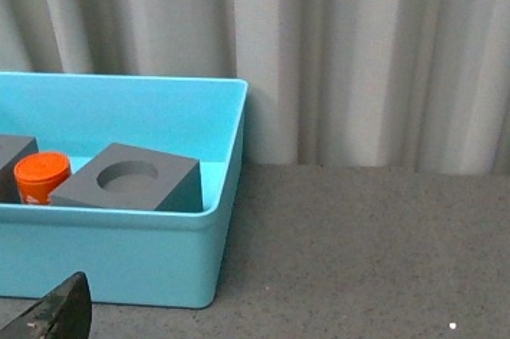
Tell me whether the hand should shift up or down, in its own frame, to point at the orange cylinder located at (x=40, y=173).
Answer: In the gripper frame, pointing straight at the orange cylinder located at (x=40, y=173) requires the gripper to move down.
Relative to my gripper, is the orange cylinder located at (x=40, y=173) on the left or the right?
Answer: With respect to the fingers, the orange cylinder located at (x=40, y=173) is located on the left.
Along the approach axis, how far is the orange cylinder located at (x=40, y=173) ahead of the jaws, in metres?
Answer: The along-axis distance from the fingertips to the orange cylinder located at (x=40, y=173) works out to 0.329 m.
